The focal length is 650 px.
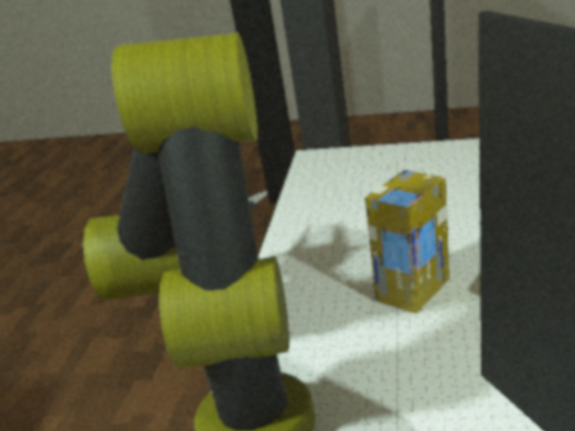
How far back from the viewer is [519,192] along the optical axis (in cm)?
44.2

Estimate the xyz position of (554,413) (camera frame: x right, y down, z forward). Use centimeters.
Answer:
(21.0, 15.7, 47.5)

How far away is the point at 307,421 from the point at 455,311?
28.3cm

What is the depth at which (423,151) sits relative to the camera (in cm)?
138.3

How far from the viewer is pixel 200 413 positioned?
0.715 meters

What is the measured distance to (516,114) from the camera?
0.422 metres

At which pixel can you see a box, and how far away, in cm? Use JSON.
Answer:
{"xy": [409, 239], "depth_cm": 81.4}

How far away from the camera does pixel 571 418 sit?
1.495 ft

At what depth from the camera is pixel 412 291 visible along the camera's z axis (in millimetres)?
850

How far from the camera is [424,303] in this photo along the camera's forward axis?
87.7 cm

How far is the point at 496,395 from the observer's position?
69.9 centimetres

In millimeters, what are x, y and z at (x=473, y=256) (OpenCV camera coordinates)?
(288, 63, 972)
